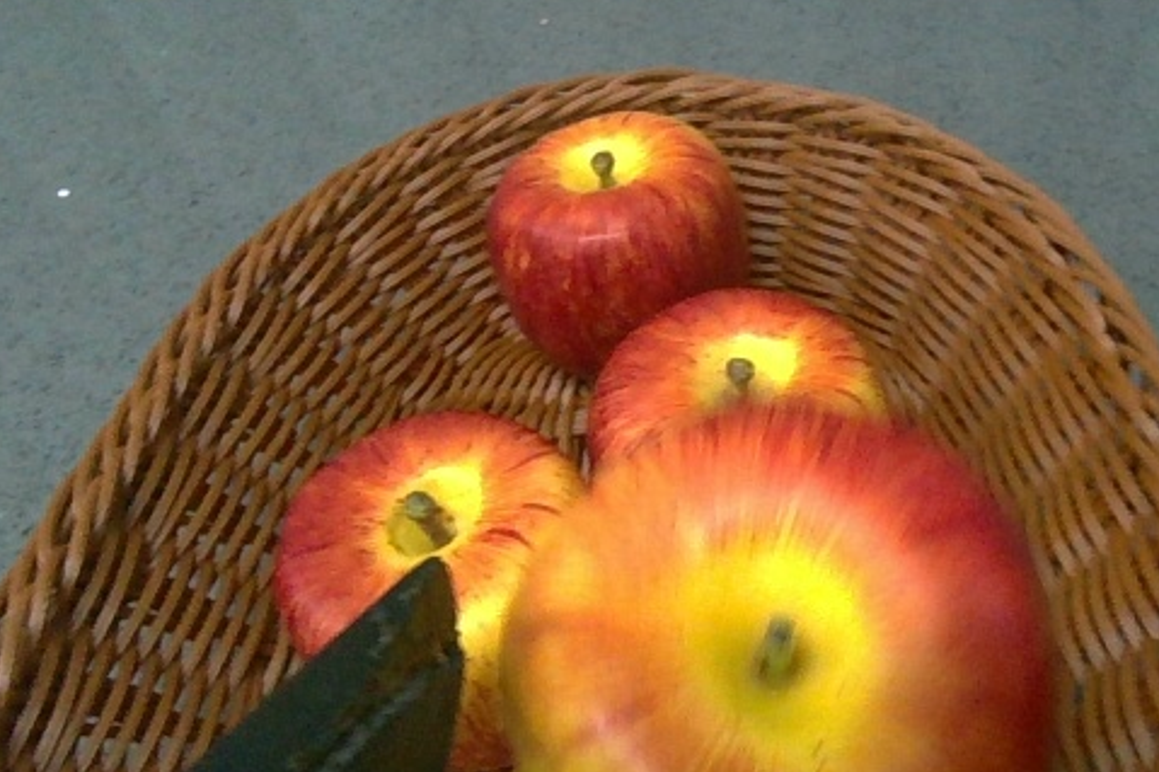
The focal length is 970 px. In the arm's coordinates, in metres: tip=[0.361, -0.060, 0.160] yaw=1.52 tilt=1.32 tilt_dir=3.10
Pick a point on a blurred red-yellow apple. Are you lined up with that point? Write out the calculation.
Blurred red-yellow apple: pixel (777, 676)
Going straight down, the gripper lands at: (797, 568)
Gap right in the image: about -0.002 m
Gap up in the image: about -0.010 m
Image right, in the arm's axes = (cos(yaw), sin(yaw)) = (cos(1.52), sin(1.52)) = (0.051, 0.999)
Image up, in the arm's axes = (-sin(yaw), cos(yaw)) = (-0.999, 0.051)
Move = gap right * image right + gap up * image up = -0.002 * (0.051, 0.999) + (-0.010) * (-0.999, 0.051) = (0.010, -0.003) m
Goal = tip + move = (0.361, -0.060) + (0.010, -0.003) = (0.371, -0.063) m
Length of the move = sqrt(0.010^2 + (-0.003)^2) = 0.010 m
Lined up (within 0.02 m)? 0.010 < 0.02, so yes
